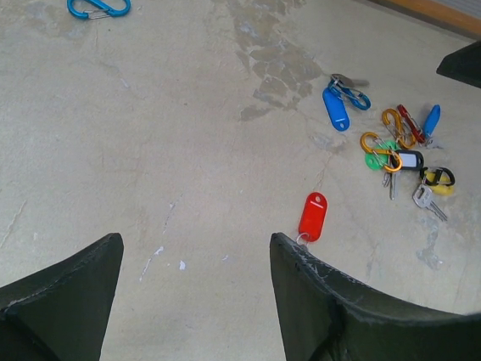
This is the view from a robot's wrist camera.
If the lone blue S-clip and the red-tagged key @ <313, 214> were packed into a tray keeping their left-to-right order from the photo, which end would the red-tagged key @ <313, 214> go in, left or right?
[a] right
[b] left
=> a
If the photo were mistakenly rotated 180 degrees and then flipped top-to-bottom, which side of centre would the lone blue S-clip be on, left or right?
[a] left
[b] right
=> b
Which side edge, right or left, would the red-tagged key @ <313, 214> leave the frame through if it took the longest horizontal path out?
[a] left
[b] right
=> a
